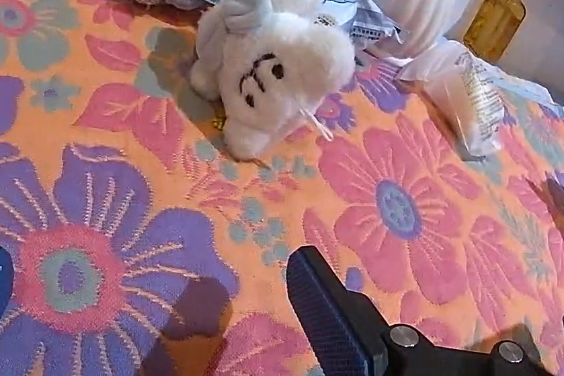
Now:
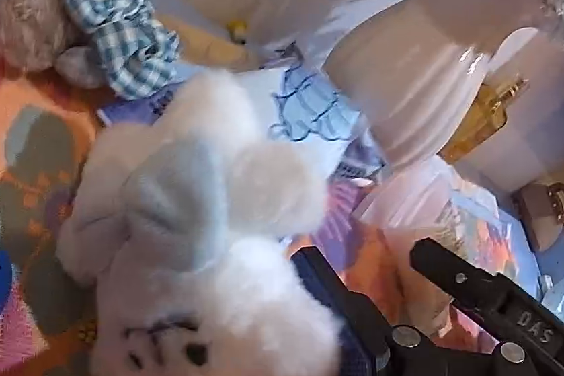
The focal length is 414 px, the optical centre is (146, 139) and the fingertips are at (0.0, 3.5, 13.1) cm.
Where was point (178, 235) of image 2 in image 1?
[250, 13]
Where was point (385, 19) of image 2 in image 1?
out of view
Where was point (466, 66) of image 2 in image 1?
out of view
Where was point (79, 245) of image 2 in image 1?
[204, 65]
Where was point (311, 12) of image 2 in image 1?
out of view
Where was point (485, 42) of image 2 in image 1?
out of view
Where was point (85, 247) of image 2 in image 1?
[206, 59]
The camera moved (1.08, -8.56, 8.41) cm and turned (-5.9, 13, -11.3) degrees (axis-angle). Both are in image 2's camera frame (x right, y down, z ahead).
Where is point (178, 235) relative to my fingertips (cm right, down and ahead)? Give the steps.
Same point in image 1: (250, 13)
Lens distortion: small
Without the rotation = (250, 13) rotated by (5.9, -13, 11.3) degrees = (183, -15)
Shift in y = -15 - 235 = -250 px
Pixels from centre = -15 - 139 = -154 px
Depth = (focal length * move down - pixels from centre * move ahead) / shift = (414 * (-8.56) - (-154) * 8.41) / (-250) = (-3543.84 - (-1295.14)) / (-250) = -2248.7 / (-250) = 9.0 cm
Right of the camera = (x - centre x) * depth / focal length = (178 - 146) * 9.0 / 414 = 0.7 cm
Down from the camera = (y - centre y) * depth / focal length = (235 - 139) * 9.0 / 414 = 2.1 cm
From the fingertips = (right, down, depth) - fingertips = (0.7, 2.1, 9.0) - (0.0, 3.5, 13.1) = (0.7, -1.4, -4.1) cm
Would closing now pinch that exact spot? no
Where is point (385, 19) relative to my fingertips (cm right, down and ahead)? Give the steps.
Same point in image 1: out of view, so can't triangulate
Estimated depth ≈ 19.9 cm
Right of the camera ≈ 13.5 cm
Down from the camera ≈ -6.8 cm
From the fingertips = (right, down, depth) - fingertips = (13.5, -6.8, 19.9) - (0.0, 3.5, 13.1) = (13.5, -10.3, 6.8) cm
Would closing now pinch that exact spot? no
